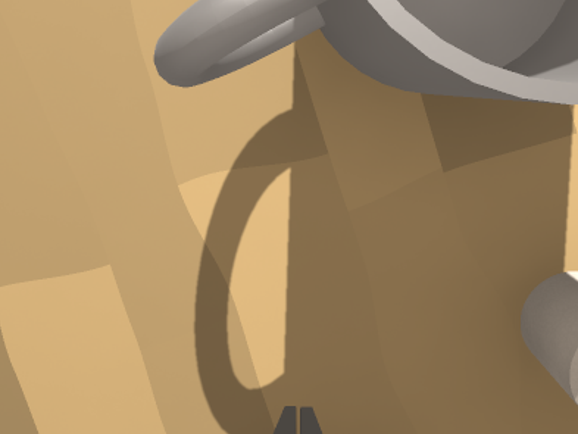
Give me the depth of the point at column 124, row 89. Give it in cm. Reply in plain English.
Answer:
It's roughly 17.8 centimetres from the lens.
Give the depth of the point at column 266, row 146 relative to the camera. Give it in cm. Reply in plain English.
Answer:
About 18.1 centimetres.
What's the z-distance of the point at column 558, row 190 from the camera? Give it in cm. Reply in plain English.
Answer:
Looks like 18.3 centimetres.
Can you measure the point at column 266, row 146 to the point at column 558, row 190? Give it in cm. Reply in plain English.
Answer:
I get 8.9 centimetres.
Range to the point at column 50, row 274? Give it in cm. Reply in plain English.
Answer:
It's 19.1 centimetres away.
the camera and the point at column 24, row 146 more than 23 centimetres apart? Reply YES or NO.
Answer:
NO
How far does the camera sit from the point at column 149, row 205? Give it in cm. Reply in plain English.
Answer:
18.6 centimetres from the camera.
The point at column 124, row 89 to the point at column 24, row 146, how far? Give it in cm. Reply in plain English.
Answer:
Just about 3.5 centimetres.
